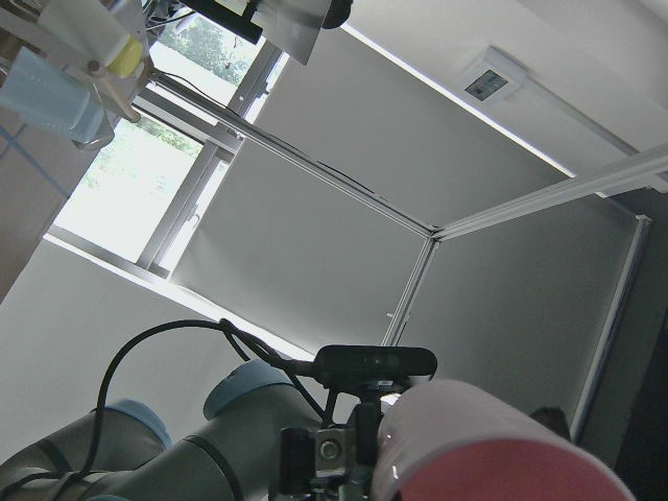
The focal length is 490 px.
depth order the spot at [9, 391] vs the spot at [139, 171] - farther ... spot at [139, 171]
the spot at [150, 278] / the spot at [371, 46] distance (metres) ... 1.8
estimated depth of the spot at [46, 313] (metres) ... 2.2
depth to the spot at [150, 278] (metres) ... 2.4
